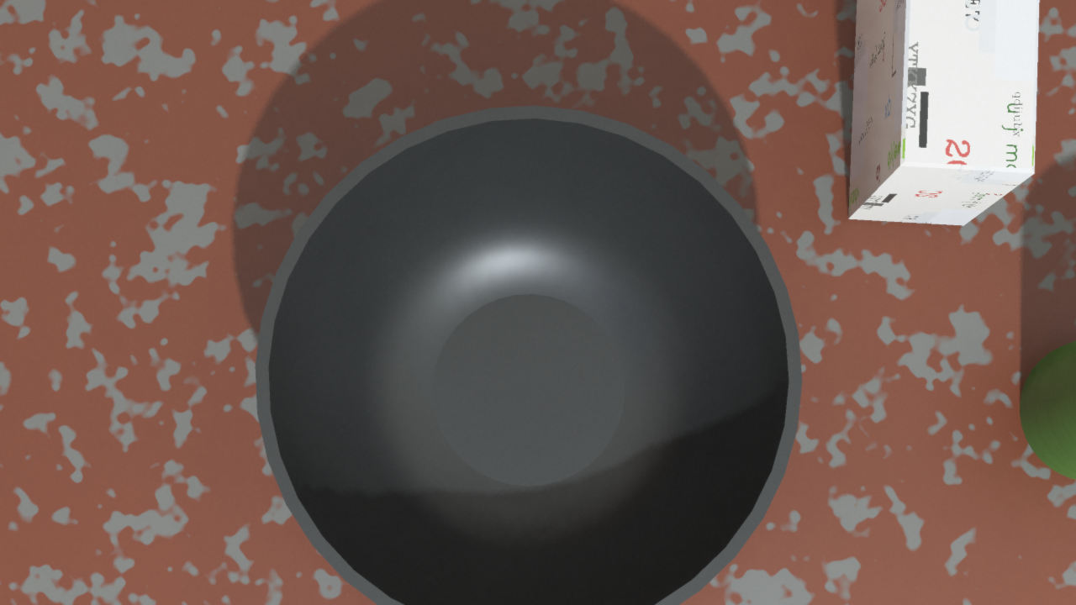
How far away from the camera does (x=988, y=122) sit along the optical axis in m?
0.445

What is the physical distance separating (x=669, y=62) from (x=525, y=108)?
6.6cm

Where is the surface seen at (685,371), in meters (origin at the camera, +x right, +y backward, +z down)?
(0.036, -0.502, 0.017)

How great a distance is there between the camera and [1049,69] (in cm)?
52.2

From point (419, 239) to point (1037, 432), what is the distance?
157 mm

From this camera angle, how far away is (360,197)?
1.555ft

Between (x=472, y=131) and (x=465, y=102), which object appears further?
(x=465, y=102)

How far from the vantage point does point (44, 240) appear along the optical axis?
515 mm

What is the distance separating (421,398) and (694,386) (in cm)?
6.7

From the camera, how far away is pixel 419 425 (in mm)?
506

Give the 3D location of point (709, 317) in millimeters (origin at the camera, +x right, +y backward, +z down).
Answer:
(41, -495, 4)

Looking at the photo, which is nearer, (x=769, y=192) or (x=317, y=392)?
(x=317, y=392)

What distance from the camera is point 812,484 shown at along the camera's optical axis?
509mm

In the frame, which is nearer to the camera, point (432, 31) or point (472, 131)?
point (472, 131)

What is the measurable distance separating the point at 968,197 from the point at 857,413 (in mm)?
66

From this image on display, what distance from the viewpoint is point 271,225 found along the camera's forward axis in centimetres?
51.6

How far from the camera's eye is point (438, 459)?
0.505 meters
